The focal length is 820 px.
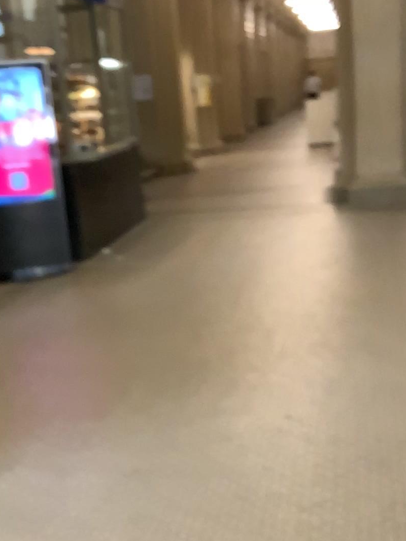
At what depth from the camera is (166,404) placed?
392 centimetres

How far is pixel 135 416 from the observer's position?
381cm

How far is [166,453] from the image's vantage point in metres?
3.38

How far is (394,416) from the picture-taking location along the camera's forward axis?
3610 millimetres

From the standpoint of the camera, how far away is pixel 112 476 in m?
3.21

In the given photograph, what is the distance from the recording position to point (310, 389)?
398 cm

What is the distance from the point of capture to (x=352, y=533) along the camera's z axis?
8.79 ft
